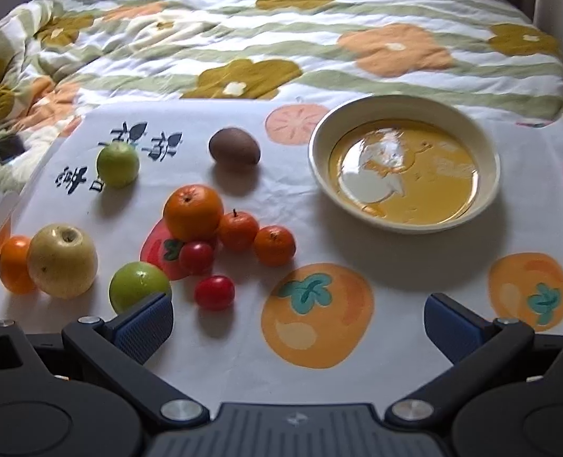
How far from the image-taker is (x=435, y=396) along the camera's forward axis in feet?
0.204

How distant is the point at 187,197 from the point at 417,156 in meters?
0.244

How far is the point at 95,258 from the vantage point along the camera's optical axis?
34.4cm

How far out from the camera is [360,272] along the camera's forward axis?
33.9cm

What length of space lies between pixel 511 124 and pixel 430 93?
37.2 cm

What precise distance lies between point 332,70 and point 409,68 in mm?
182

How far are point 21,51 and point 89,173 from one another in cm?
87.0

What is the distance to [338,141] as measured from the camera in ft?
1.396

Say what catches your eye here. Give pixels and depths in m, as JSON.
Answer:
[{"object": "cherry tomato", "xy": [196, 258], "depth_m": 0.344}, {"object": "small orange", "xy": [14, 263], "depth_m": 0.331}, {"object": "green apple", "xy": [118, 164], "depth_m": 0.414}]

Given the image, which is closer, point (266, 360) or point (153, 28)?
point (266, 360)

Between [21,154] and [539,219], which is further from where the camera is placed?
[21,154]

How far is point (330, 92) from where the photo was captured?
781 millimetres

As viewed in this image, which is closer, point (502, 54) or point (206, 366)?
point (206, 366)

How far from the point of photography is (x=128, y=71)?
39.08 inches

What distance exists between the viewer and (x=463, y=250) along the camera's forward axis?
33.7 centimetres

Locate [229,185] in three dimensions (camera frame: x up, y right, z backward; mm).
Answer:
(46, -56, -419)

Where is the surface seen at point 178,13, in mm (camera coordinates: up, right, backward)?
(701, -347, -1126)

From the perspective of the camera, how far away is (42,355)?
0.079 meters
